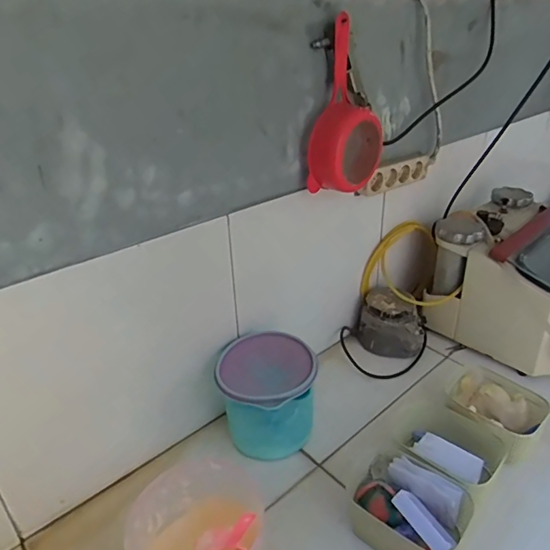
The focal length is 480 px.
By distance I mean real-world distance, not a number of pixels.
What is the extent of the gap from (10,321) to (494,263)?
2.752 feet

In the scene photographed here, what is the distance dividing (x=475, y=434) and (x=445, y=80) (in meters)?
0.675

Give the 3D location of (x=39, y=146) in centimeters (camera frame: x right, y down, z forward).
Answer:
(-25.8, -14.3, 54.7)

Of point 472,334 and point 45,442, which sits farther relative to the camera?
point 472,334

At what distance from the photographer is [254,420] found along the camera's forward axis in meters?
0.786

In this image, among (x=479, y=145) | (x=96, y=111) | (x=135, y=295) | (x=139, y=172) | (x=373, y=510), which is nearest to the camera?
(x=96, y=111)

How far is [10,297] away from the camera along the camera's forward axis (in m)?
0.747

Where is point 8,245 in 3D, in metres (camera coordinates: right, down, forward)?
(-0.299, -0.034, 0.565)

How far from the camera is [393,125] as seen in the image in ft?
3.039

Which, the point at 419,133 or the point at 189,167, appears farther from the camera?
the point at 419,133

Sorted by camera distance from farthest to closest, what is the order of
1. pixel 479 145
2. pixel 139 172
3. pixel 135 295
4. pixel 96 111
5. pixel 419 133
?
pixel 479 145 > pixel 419 133 > pixel 135 295 > pixel 139 172 > pixel 96 111

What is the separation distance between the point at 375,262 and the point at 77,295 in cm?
60.5

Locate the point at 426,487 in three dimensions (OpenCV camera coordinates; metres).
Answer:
(0.220, 0.306, 0.682)

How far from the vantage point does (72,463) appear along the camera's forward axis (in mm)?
775

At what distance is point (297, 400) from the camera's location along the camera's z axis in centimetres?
75.5

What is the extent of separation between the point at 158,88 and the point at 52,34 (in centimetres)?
12.6

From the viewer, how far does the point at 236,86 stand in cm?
67.5

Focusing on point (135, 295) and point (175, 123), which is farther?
point (135, 295)

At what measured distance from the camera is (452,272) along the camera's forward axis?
0.979 meters

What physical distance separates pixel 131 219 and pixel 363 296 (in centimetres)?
60.2

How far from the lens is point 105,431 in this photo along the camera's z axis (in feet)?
2.648

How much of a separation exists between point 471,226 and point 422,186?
1.047 feet

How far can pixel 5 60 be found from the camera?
1.636 feet
